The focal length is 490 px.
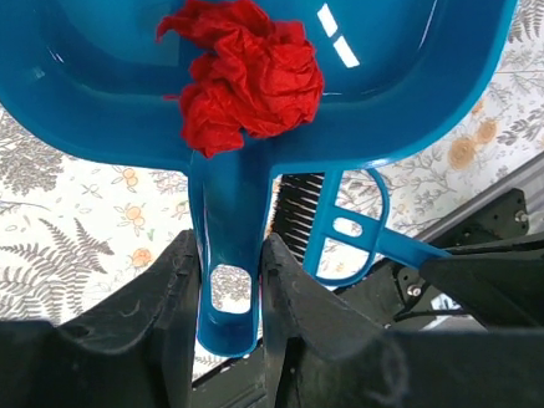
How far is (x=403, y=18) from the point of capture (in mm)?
118

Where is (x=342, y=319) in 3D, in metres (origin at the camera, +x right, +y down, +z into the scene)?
(0.011, 0.019, 0.081)

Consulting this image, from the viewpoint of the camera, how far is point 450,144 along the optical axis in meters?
0.557

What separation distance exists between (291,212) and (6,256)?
23.7 cm

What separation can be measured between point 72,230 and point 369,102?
34.3cm

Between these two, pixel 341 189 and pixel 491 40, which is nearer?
pixel 491 40

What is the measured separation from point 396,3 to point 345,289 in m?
0.467

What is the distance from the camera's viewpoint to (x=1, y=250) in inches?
15.07

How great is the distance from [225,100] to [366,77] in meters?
0.039

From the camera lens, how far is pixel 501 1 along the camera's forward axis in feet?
0.319

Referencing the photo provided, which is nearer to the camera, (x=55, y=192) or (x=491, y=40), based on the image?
(x=491, y=40)

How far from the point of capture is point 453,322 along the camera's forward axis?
25.29 inches

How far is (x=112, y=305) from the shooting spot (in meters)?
0.085

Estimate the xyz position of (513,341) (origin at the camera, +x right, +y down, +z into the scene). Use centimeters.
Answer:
(1.7, 1.0, 3.6)

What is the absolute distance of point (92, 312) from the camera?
0.267 feet

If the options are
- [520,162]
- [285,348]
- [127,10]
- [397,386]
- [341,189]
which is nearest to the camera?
[397,386]

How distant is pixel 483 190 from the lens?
0.604 metres

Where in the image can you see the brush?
[339,227]
